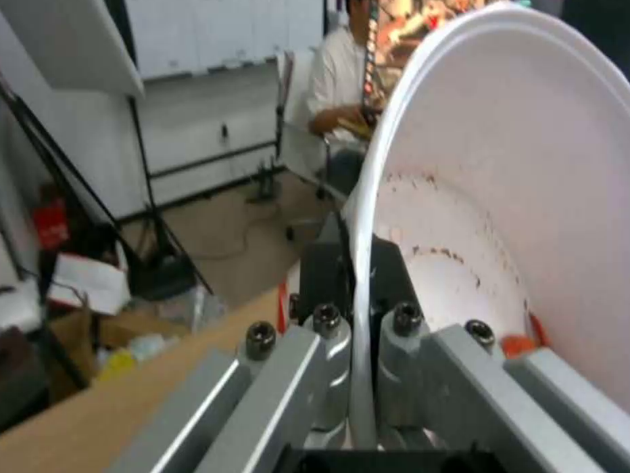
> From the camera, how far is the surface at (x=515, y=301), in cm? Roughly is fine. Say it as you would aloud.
twenty-three centimetres
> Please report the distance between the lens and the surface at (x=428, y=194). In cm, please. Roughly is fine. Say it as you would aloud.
twenty-three centimetres
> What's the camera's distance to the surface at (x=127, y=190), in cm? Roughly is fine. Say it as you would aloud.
two hundred sixty-one centimetres
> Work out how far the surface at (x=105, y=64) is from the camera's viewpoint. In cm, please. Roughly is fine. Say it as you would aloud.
one hundred twenty-seven centimetres
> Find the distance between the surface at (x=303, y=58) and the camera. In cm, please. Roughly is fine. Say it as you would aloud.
two hundred six centimetres
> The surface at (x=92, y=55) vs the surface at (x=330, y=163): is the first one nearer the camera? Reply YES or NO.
YES
